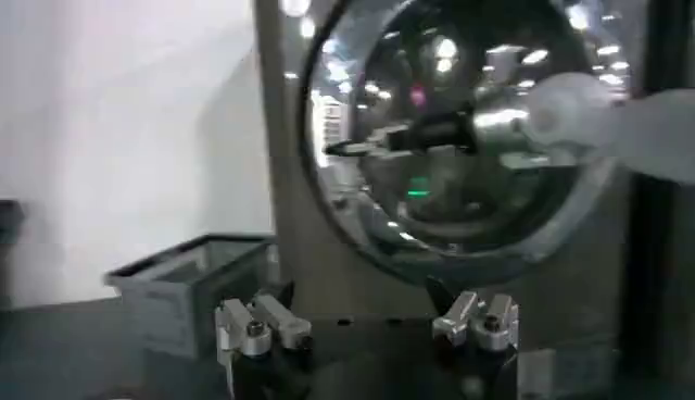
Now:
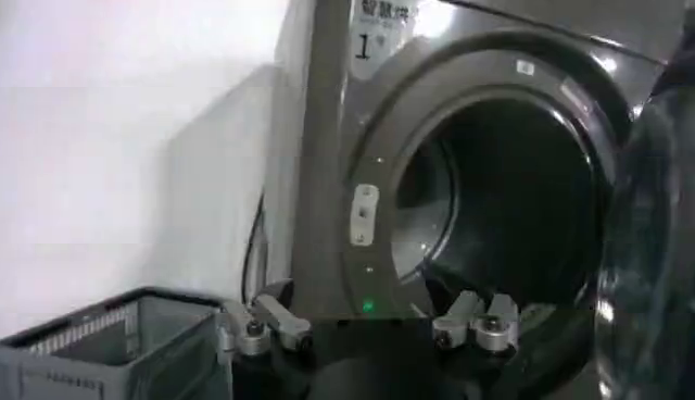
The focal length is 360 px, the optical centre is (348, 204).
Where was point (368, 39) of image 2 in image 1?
out of view
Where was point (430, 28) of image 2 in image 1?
out of view
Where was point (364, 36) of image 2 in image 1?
out of view
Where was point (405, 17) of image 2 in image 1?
out of view
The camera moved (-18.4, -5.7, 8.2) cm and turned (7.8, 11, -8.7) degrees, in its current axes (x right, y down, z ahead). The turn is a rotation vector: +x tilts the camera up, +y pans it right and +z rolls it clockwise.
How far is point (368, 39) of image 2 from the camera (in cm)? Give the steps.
In image 1: out of view, so can't triangulate
Depth ~ 47.8 cm
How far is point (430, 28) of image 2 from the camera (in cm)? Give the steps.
In image 1: out of view, so can't triangulate
Depth ~ 49.0 cm
